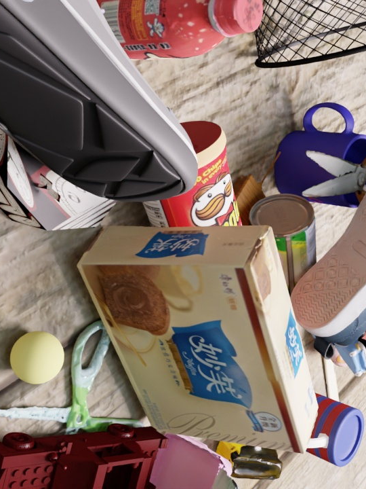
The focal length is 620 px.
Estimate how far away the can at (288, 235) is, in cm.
65.6
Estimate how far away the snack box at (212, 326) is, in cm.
52.8
